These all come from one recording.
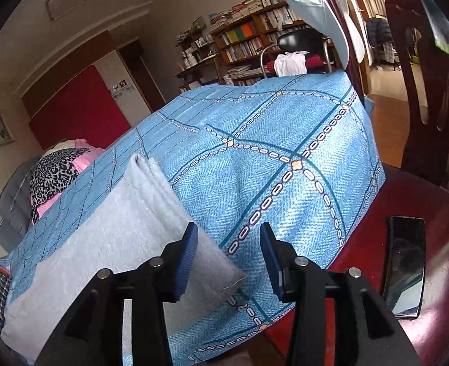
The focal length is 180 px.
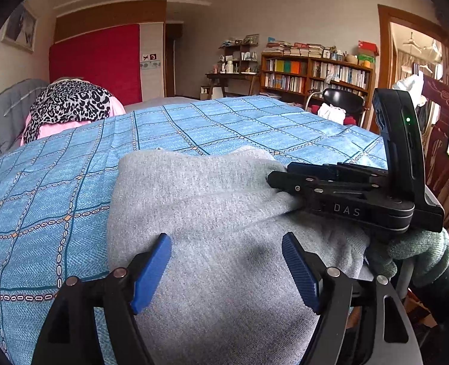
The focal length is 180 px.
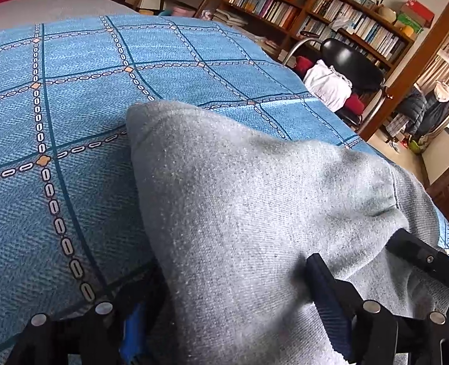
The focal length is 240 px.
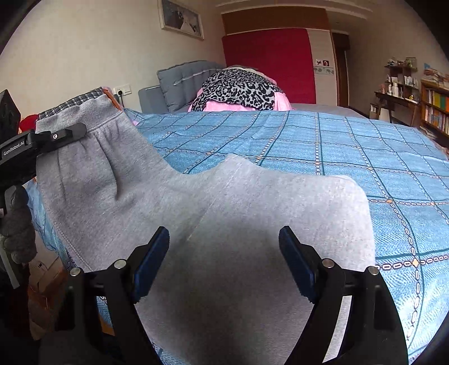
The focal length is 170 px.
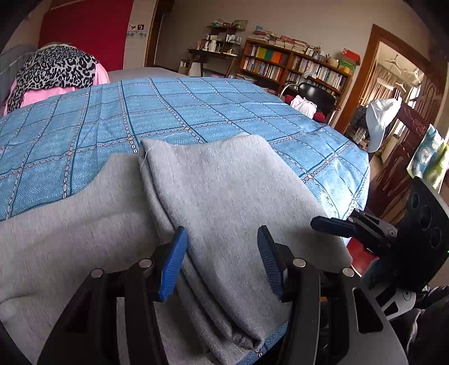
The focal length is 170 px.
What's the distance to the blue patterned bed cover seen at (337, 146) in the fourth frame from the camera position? Estimated at 37.7 cm.
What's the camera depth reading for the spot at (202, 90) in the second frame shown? The spot at (202, 90) in the second frame shown sits about 365.2 cm away.
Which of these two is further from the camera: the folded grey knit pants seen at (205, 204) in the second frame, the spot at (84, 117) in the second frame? The spot at (84, 117) in the second frame is further.
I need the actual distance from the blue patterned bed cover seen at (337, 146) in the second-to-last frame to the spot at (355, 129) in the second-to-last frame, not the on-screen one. About 22.6 cm.
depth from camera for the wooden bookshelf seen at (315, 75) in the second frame Approximately 181.9 cm.
